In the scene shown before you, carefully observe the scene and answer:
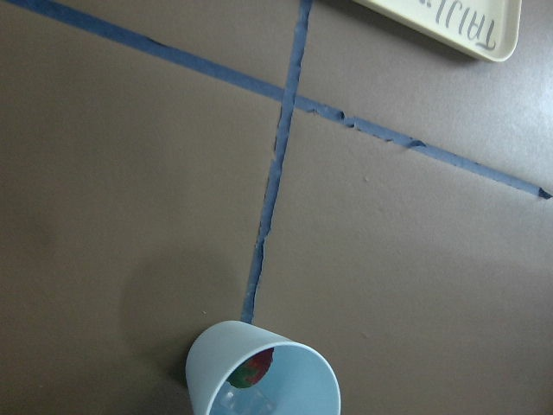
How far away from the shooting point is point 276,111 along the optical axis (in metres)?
0.290

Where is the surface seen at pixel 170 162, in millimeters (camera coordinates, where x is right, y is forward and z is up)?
(-68, 259, 31)

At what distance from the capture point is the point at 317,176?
305 mm

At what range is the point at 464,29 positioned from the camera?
14.43 inches

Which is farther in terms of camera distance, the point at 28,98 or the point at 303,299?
the point at 303,299

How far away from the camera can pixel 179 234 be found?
10.31 inches

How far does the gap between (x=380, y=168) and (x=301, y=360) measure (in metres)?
0.171

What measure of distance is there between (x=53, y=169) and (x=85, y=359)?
0.113 metres

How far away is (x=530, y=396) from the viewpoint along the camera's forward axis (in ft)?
1.382

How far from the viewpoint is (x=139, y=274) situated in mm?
252

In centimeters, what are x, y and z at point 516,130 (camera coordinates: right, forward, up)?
(24.1, 40.4, 7.9)

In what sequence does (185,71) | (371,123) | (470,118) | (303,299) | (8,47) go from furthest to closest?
(470,118)
(371,123)
(303,299)
(185,71)
(8,47)

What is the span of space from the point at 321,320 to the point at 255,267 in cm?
7.1

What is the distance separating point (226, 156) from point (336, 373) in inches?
7.45

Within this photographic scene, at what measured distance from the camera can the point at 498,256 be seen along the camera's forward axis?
396 millimetres

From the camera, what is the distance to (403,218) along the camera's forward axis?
0.343 meters

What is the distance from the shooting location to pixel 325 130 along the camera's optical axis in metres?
0.308

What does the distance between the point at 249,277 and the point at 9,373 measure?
0.490 ft

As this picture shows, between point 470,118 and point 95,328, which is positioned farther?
point 470,118

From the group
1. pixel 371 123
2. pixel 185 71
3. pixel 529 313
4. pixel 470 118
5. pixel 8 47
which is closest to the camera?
pixel 8 47

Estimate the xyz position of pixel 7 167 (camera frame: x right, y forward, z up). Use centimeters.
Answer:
(-14.9, 22.1, 2.3)

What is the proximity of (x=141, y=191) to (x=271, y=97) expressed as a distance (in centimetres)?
11.3

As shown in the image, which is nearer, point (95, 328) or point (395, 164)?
point (95, 328)
